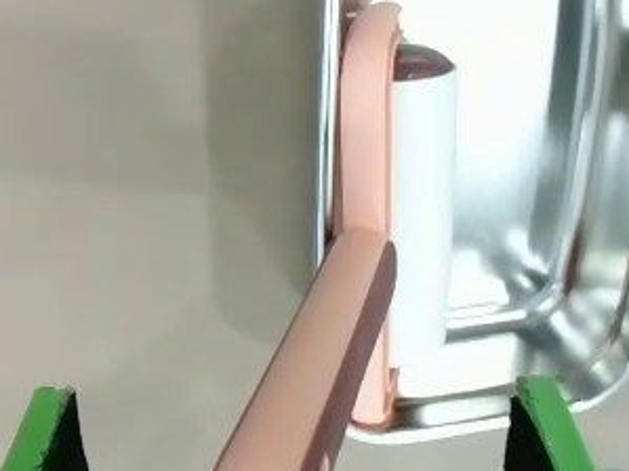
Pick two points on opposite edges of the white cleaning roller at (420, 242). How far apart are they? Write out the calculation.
Actual size ≈ 10.3 cm
Edges: (418, 359), (426, 47)
Size in the image = √((426 − 418)² + (359 − 47)²) = 312 px
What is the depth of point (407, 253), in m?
0.23
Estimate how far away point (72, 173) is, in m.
0.26
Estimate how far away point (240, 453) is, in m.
0.14
